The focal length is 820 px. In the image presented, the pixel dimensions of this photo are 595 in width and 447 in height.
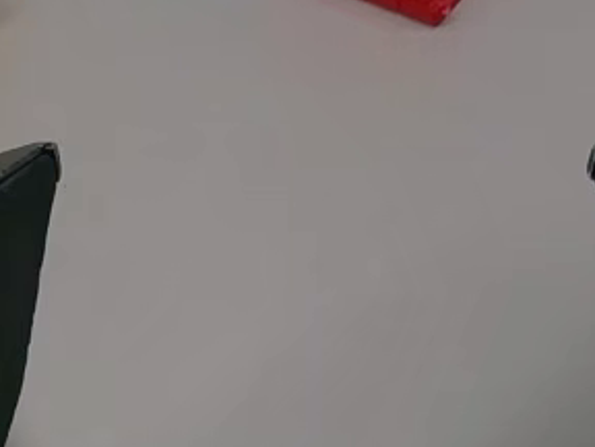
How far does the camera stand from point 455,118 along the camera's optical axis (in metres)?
0.252

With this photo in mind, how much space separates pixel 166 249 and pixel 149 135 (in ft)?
0.148

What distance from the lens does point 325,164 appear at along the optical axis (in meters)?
0.247

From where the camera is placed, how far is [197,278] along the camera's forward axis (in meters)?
0.228

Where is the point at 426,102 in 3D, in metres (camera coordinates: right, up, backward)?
(0.040, 0.038, -0.257)

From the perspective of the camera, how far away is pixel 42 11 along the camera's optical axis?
30.0 cm

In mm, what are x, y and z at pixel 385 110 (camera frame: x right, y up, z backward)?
(27, 36, -256)

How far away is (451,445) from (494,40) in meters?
0.136

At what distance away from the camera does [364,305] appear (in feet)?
0.719

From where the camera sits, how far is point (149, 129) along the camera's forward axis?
261 millimetres

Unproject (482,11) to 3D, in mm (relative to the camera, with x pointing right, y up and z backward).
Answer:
(63, 73, -277)

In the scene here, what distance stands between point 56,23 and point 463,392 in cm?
19.6

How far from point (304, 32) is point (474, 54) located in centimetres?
5.8

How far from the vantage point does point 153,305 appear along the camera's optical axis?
224mm

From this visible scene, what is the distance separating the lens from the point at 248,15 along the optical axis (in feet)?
0.942

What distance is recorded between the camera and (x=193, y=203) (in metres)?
0.243
